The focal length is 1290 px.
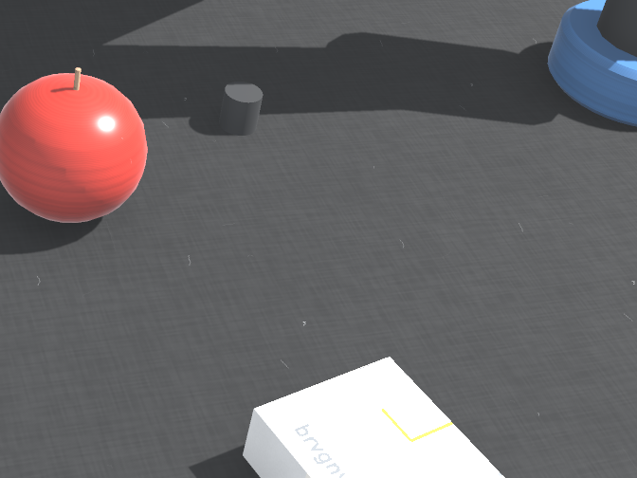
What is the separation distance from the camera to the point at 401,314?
58.3cm

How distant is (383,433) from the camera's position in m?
0.484

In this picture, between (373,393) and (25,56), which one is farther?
(25,56)

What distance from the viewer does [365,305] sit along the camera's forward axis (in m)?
0.583

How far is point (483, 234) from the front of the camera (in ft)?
2.111

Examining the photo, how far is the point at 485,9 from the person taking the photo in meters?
0.838

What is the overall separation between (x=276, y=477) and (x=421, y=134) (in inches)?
10.93

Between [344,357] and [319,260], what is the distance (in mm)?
64

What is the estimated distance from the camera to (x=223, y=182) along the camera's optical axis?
0.634 metres

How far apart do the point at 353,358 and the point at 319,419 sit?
74 millimetres

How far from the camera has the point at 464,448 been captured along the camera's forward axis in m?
0.486

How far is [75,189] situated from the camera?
0.551 m

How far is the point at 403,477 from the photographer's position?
46.8 centimetres

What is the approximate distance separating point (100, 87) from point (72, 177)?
0.045 m

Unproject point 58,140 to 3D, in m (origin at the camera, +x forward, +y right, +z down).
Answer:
(0.544, -0.110, -0.042)

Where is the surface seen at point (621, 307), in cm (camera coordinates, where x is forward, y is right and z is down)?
(61.9, 14.5, 3.3)

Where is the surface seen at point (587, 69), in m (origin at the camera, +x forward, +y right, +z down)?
(0.749, 0.156, -0.098)

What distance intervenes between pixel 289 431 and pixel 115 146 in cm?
15.6

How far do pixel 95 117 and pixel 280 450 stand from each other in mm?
173
